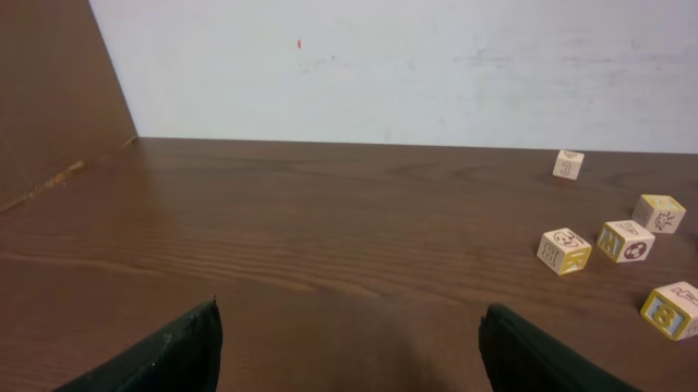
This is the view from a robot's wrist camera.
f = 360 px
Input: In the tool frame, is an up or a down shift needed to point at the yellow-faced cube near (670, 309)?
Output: Down
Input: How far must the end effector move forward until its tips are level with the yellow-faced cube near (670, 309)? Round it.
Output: Approx. 13 cm
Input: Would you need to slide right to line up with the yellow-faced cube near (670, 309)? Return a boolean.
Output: True
